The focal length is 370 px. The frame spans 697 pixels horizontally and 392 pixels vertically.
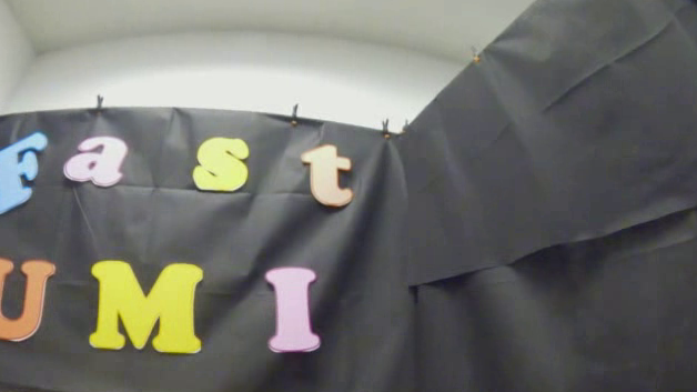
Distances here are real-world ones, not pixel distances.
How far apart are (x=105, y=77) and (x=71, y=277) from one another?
1.592 meters

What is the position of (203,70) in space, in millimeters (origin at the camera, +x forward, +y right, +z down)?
(1963, -820, -927)

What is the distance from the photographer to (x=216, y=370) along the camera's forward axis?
89.1cm

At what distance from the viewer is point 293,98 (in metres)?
1.570

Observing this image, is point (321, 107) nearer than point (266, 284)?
No

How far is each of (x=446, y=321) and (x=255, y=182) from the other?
84.1 centimetres

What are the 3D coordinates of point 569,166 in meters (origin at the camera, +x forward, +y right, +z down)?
(0.697, 0.499, -0.112)

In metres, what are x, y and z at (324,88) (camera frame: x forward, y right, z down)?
(2.156, -0.120, -0.773)

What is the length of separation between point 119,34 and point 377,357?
2.760m

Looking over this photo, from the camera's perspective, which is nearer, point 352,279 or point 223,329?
point 223,329

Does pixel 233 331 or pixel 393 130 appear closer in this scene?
pixel 233 331

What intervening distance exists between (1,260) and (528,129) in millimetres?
1632

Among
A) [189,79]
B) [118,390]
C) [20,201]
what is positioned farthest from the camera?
[189,79]

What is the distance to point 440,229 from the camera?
117.7 centimetres

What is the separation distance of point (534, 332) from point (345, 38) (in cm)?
264.7

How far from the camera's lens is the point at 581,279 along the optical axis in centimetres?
62.5

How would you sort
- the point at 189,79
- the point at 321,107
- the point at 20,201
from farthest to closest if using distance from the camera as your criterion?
the point at 189,79 → the point at 321,107 → the point at 20,201

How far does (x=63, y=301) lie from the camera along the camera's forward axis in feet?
2.609

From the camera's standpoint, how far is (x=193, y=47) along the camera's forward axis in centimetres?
205.4

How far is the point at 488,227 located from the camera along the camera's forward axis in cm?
94.4

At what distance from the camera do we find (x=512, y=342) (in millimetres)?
750

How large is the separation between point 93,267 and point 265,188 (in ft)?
2.189

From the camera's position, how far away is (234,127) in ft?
4.406
